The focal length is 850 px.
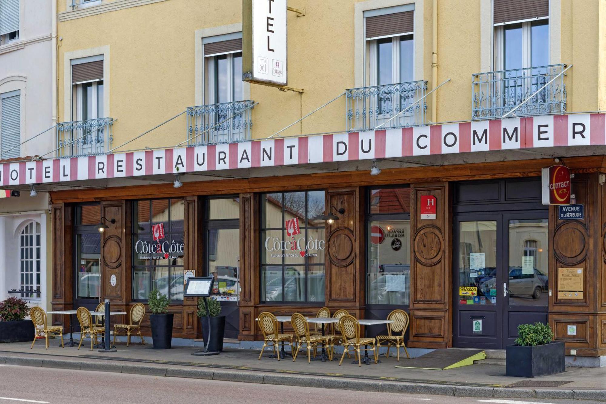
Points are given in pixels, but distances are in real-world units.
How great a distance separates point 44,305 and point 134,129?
5085 millimetres

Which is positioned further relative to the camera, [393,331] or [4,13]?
[4,13]

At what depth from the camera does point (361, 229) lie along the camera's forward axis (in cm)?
1596

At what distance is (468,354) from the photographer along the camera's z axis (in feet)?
46.6

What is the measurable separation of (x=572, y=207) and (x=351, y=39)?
16.6ft

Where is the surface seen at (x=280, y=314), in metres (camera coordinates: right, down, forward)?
(-0.45, 2.22, 16.84)

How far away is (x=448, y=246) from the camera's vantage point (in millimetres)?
14891

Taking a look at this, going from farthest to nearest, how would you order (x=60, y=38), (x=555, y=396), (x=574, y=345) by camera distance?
(x=60, y=38) → (x=574, y=345) → (x=555, y=396)

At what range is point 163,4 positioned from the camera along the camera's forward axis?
18344 millimetres

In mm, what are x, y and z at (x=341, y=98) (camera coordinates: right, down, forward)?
(716, -1921, 15773)

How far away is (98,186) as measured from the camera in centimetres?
1917

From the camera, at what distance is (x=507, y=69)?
1403cm

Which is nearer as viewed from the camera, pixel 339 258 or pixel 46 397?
pixel 46 397

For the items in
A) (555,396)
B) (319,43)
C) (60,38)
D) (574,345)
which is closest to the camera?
(555,396)

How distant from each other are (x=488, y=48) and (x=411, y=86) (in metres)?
1.52

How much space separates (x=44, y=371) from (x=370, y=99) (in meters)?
7.56

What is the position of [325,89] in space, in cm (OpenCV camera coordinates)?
(43, -211, 1598)

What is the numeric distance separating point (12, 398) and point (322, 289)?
6874mm

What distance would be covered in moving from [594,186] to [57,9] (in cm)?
1316

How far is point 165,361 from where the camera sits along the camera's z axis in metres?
15.2

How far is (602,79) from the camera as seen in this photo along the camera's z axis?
517 inches

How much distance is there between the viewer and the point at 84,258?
65.9 feet
